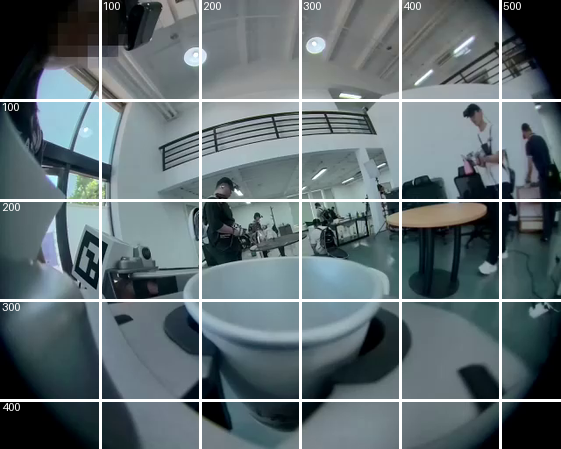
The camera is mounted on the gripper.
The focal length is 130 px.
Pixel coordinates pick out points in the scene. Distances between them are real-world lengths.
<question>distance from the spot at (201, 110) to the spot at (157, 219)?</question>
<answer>326 cm</answer>
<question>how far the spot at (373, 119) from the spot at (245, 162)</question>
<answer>410 cm</answer>
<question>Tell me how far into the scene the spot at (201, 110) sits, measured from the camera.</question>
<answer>282 cm</answer>
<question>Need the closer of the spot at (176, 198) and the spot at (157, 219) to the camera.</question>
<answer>The spot at (157, 219)</answer>
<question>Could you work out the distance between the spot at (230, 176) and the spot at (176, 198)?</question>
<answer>189 cm</answer>
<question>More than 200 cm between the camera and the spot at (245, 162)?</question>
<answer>Yes</answer>
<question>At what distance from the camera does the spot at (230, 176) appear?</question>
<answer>385 cm</answer>
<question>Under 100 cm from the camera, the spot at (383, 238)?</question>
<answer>No</answer>
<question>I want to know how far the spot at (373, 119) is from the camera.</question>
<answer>300 cm</answer>
